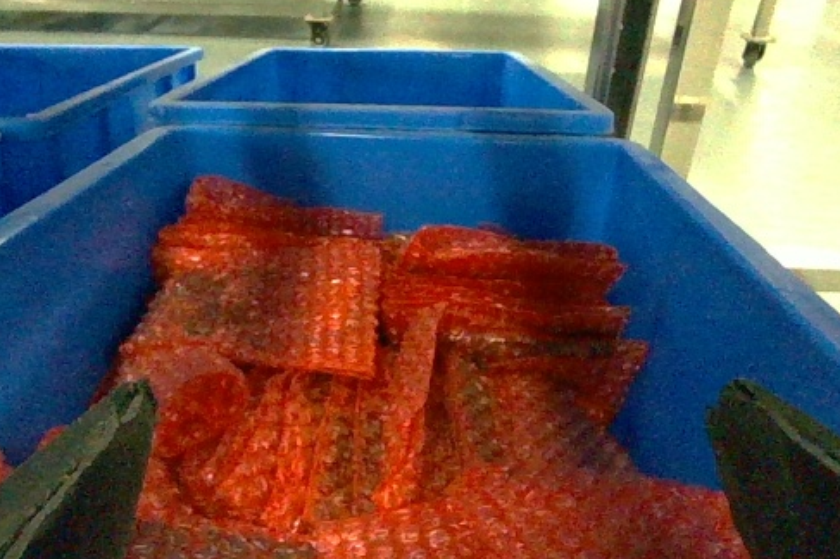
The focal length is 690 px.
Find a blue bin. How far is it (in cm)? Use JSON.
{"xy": [287, 88], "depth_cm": 92.0}
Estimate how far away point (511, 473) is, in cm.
30.4
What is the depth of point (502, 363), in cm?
39.4
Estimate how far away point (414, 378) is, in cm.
33.8
